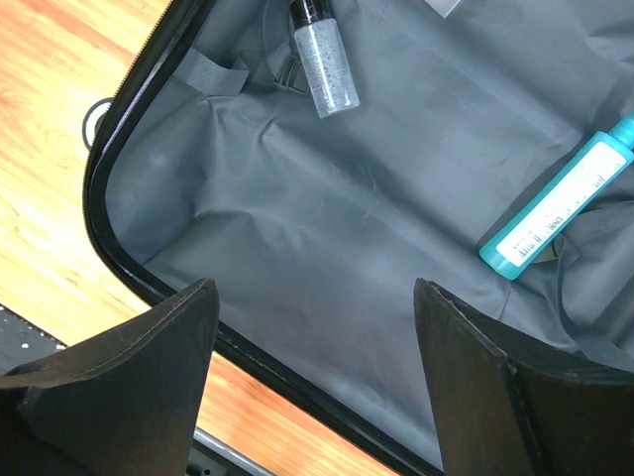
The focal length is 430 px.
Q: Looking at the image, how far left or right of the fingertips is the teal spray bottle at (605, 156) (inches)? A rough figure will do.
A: Just about 9 inches to the right.
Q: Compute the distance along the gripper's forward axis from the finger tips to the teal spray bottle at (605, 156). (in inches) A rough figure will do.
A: Something like 7 inches.
